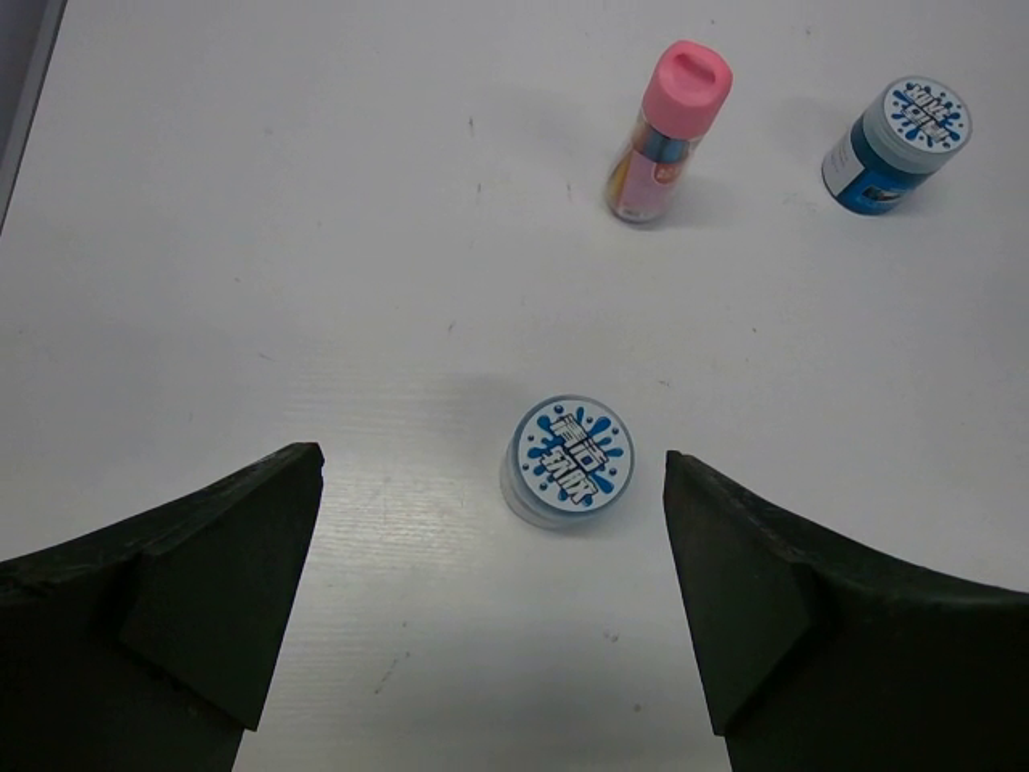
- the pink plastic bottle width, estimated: 3.9cm.
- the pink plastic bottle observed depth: 33.0cm.
